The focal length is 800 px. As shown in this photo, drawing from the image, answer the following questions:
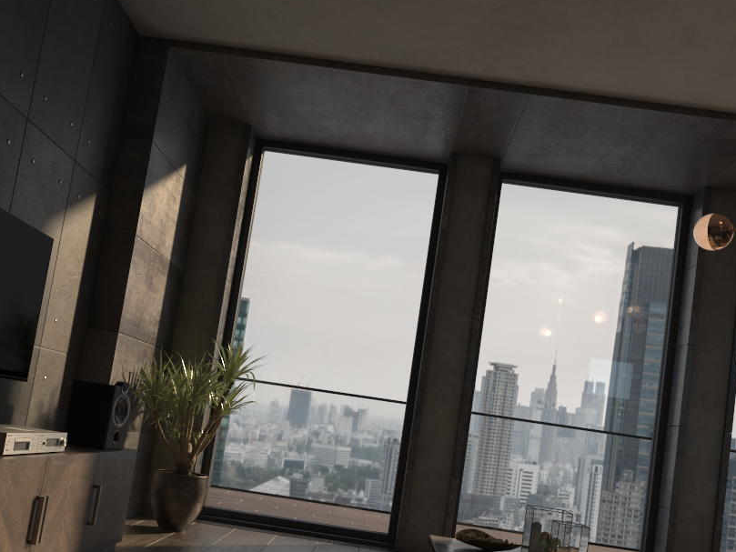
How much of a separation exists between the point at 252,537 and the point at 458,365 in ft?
6.32

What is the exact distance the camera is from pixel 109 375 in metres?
4.74

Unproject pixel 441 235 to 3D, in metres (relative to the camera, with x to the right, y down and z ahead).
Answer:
(0.55, -0.29, 6.07)

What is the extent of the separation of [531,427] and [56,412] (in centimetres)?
343

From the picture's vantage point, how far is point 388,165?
6491 millimetres

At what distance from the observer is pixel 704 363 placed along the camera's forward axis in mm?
5884

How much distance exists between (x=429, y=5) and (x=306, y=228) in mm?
2462

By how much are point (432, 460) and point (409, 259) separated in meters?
1.58

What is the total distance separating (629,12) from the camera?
13.5ft

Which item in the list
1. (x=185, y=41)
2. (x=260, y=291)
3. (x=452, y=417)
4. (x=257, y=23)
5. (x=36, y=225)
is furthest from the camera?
(x=260, y=291)

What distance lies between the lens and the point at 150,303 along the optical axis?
5347mm

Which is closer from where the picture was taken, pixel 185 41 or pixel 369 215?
pixel 185 41

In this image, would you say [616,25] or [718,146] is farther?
[718,146]

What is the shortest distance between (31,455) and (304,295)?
3345mm

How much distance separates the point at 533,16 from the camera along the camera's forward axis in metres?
4.27

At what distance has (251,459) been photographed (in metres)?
6.06

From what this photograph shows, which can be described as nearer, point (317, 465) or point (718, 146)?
point (718, 146)

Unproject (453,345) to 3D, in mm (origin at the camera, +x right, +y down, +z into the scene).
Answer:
(634, 514, 5940)

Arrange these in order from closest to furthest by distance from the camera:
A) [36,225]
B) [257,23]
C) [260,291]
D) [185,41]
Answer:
1. [36,225]
2. [257,23]
3. [185,41]
4. [260,291]

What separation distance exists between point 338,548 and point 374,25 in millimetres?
3384

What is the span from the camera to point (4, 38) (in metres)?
3.53

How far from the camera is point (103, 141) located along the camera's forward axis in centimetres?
474

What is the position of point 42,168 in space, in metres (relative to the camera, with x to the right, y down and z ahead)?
(-1.60, -0.52, 4.01)
